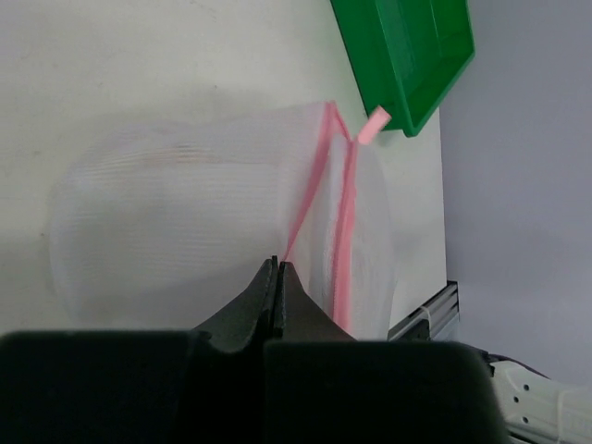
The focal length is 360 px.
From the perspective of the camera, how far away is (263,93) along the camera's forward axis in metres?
0.35

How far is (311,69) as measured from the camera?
0.41 metres

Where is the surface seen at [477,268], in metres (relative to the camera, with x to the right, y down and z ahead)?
(0.385, 0.093, 0.756)

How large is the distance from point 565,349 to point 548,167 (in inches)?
13.45

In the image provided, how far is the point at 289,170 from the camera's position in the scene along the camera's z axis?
0.19 m

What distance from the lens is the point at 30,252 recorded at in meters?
0.21

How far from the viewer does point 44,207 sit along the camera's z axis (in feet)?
0.70

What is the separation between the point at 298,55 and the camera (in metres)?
0.39

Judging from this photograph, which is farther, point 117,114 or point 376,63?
point 376,63

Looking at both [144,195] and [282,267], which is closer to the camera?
[282,267]

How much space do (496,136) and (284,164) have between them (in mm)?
655

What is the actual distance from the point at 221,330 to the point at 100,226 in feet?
0.62

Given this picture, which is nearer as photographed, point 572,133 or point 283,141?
point 283,141

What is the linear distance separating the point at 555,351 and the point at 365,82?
0.63 meters

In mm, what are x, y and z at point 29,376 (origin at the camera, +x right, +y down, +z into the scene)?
(-23, 13, 31)

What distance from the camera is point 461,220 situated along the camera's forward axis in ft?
2.50

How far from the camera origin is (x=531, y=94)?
0.65 m
